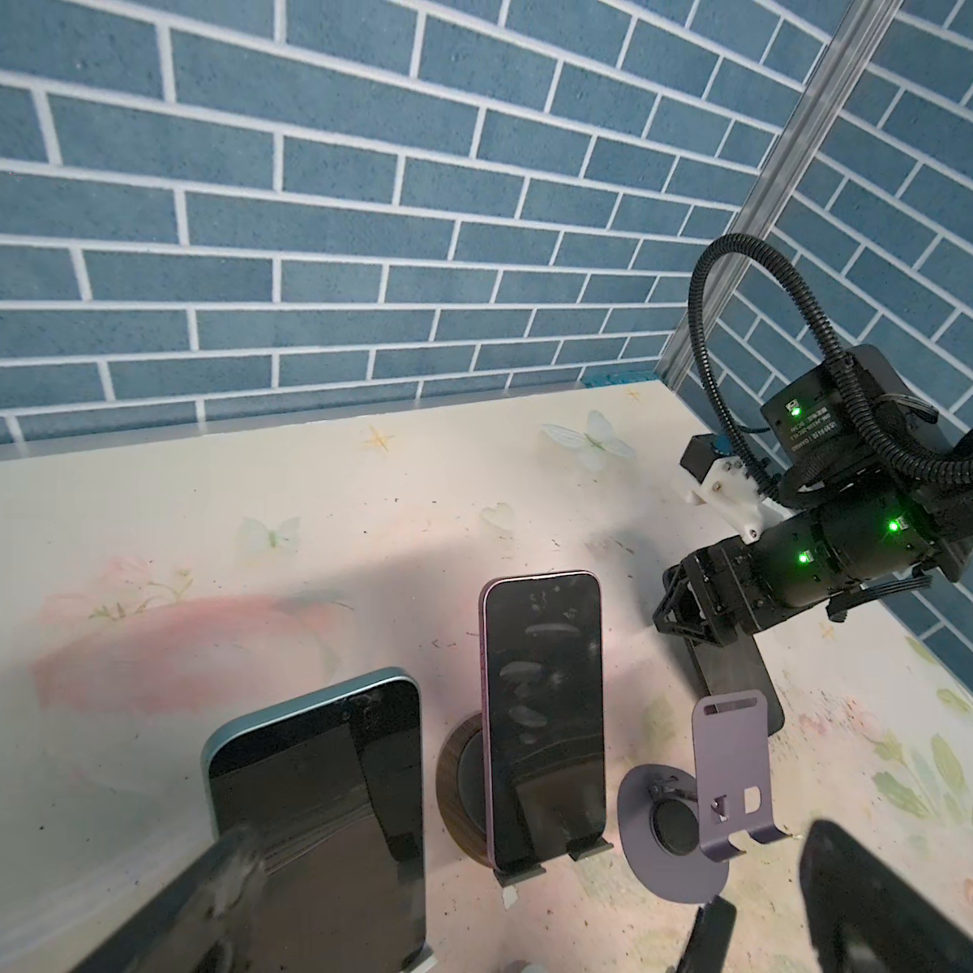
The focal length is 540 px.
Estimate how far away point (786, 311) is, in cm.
69.9
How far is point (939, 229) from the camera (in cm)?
55.8
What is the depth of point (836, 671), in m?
0.537
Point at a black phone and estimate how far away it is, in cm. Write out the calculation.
Pixel: (540, 616)
Edges: (539, 576), (547, 859)
Size in pixels = √((547 − 539)² + (859 − 576)²) = 283 px
Physical size ≈ 14.4 cm
Depth = focal length × physical size ÷ size in pixels = 540 × 14.4 ÷ 283 = 27.5 cm
